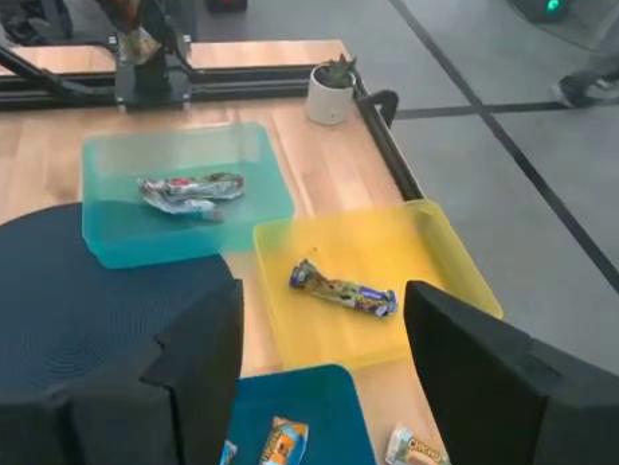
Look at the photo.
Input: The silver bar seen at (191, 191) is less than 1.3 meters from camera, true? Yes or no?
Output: Yes.
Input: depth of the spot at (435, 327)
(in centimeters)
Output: 9.0 centimeters, roughly.
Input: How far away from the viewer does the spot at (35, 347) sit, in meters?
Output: The spot at (35, 347) sits about 0.455 meters away.
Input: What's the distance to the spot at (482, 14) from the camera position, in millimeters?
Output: Somewhere near 3119 millimeters.
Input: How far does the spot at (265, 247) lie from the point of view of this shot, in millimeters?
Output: Somewhere near 561 millimeters.
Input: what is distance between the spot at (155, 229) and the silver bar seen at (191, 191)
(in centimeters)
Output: 7.1 centimeters
